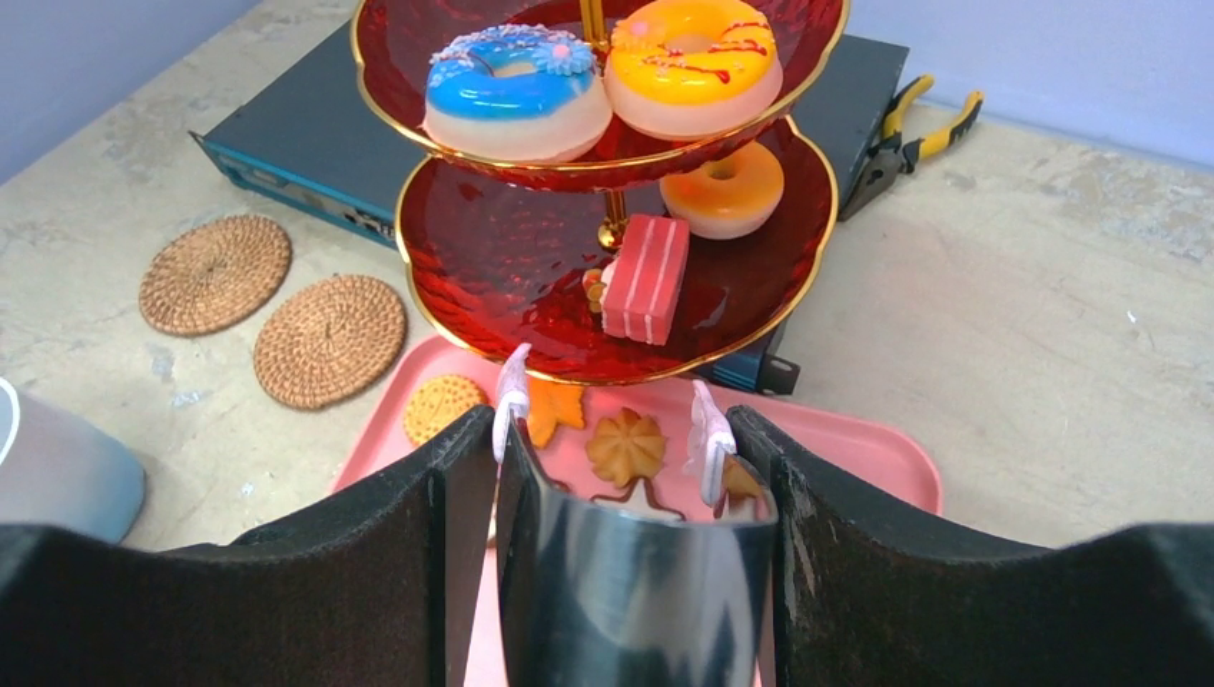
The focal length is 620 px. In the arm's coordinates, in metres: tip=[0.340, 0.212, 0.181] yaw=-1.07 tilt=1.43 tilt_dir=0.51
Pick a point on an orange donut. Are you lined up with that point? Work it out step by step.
Orange donut: at (722, 196)
Going straight down, the gripper lands at: (655, 573)
Error right in the picture: about 0.045 m
Error up in the picture: about 0.172 m
Picture right, in the arm's axes = (cos(yaw), sin(yaw)) = (cos(-1.07), sin(-1.07)) = (0.480, -0.877)
Picture up, in the arm's axes = (-sin(yaw), cos(yaw)) = (0.877, 0.480)
Move = error right * picture right + error up * picture up = 0.045 * (0.480, -0.877) + 0.172 * (0.877, 0.480) = (0.172, 0.043) m
Target = tip + move = (0.340, 0.212) + (0.172, 0.043) = (0.512, 0.255) m
Length of the move = sqrt(0.172^2 + 0.043^2) = 0.177 m
Lined up (within 0.02 m)? 0.177 >= 0.02, so no
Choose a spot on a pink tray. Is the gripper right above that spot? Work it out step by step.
Pink tray: at (871, 450)
Going straight down, the gripper lands at: (655, 573)
Error right in the picture: about 0.116 m
Error up in the picture: about 0.061 m
Picture right, in the arm's axes = (cos(yaw), sin(yaw)) = (cos(-1.07), sin(-1.07)) = (0.480, -0.877)
Picture up, in the arm's axes = (-sin(yaw), cos(yaw)) = (0.877, 0.480)
Move = error right * picture right + error up * picture up = 0.116 * (0.480, -0.877) + 0.061 * (0.877, 0.480) = (0.109, -0.072) m
Target = tip + move = (0.340, 0.212) + (0.109, -0.072) = (0.449, 0.140) m
Length of the move = sqrt(0.109^2 + (-0.072)^2) = 0.131 m
Lined up (within 0.02 m)? 0.131 >= 0.02, so no
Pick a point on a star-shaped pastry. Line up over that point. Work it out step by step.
Star-shaped pastry: at (550, 400)
Going straight down, the gripper lands at: (655, 573)
Error right in the picture: about -0.055 m
Error up in the picture: about 0.093 m
Picture right, in the arm's axes = (cos(yaw), sin(yaw)) = (cos(-1.07), sin(-1.07)) = (0.480, -0.877)
Picture up, in the arm's axes = (-sin(yaw), cos(yaw)) = (0.877, 0.480)
Move = error right * picture right + error up * picture up = -0.055 * (0.480, -0.877) + 0.093 * (0.877, 0.480) = (0.055, 0.093) m
Target = tip + move = (0.340, 0.212) + (0.055, 0.093) = (0.395, 0.305) m
Length of the move = sqrt(0.055^2 + 0.093^2) = 0.108 m
Lined up before moving (within 0.02 m)? 0.108 >= 0.02, so no
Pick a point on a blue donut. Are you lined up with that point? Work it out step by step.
Blue donut: at (470, 93)
Going straight down, the gripper lands at: (655, 573)
Error right in the picture: about -0.049 m
Error up in the picture: about 0.121 m
Picture right, in the arm's axes = (cos(yaw), sin(yaw)) = (cos(-1.07), sin(-1.07)) = (0.480, -0.877)
Picture up, in the arm's axes = (-sin(yaw), cos(yaw)) = (0.877, 0.480)
Move = error right * picture right + error up * picture up = -0.049 * (0.480, -0.877) + 0.121 * (0.877, 0.480) = (0.083, 0.101) m
Target = tip + move = (0.340, 0.212) + (0.083, 0.101) = (0.423, 0.313) m
Length of the move = sqrt(0.083^2 + 0.101^2) = 0.131 m
Lined up (within 0.02 m)? 0.131 >= 0.02, so no
